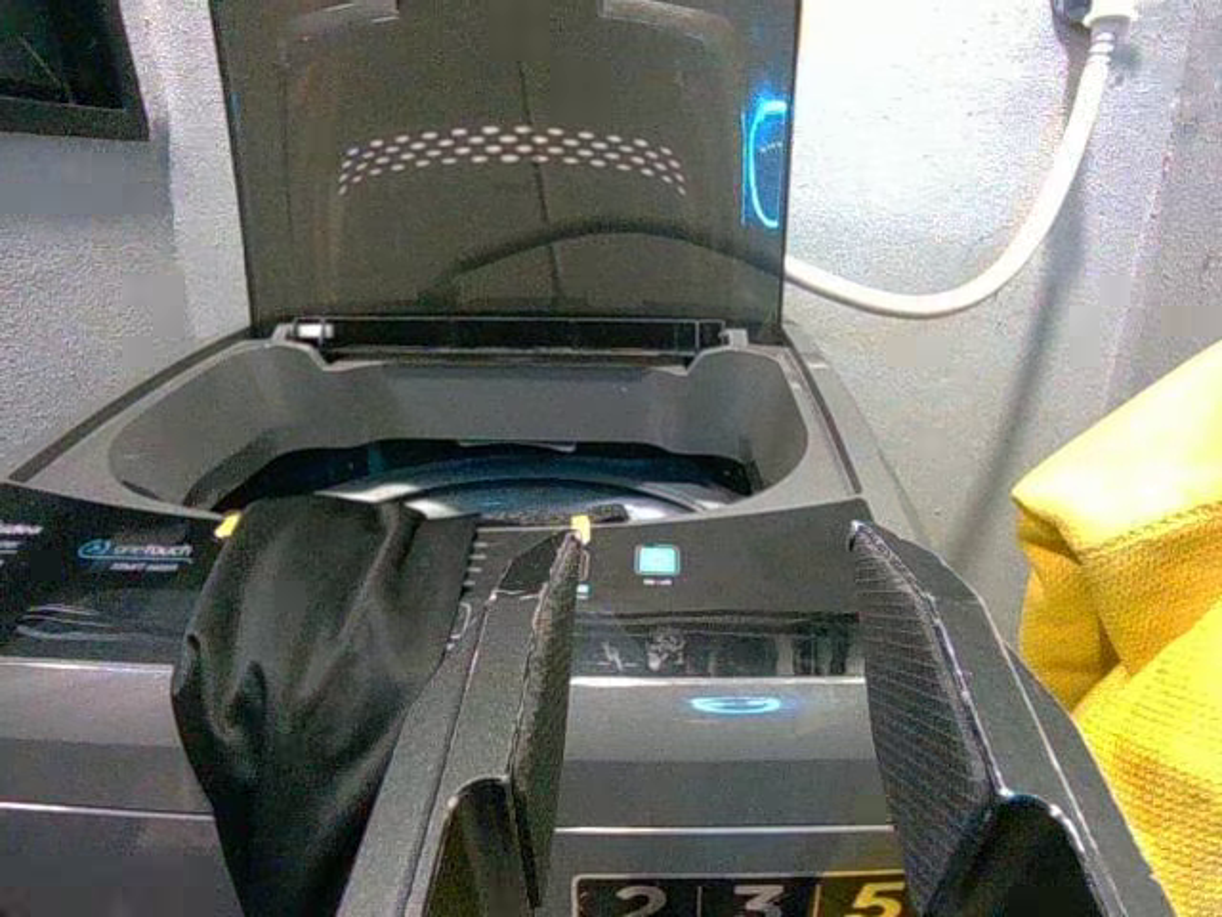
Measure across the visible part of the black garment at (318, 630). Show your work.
Actual span ≈ 14.5 cm
Edge pixels: (225, 852), (372, 505)
Span in the image = √((372 − 225)² + (852 − 505)²) = 377 px
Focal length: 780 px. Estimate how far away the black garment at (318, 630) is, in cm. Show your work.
Distance from the camera = focal length × actual span / span in the image = 780 × 14.5 / 377 = 30.0 cm
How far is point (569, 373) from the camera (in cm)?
63.2
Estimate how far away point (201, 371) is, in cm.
55.6
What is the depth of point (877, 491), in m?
0.374
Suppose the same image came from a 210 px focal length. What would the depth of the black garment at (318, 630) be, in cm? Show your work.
Distance from the camera = focal length × actual span / span in the image = 210 × 14.5 / 377 = 8.1 cm
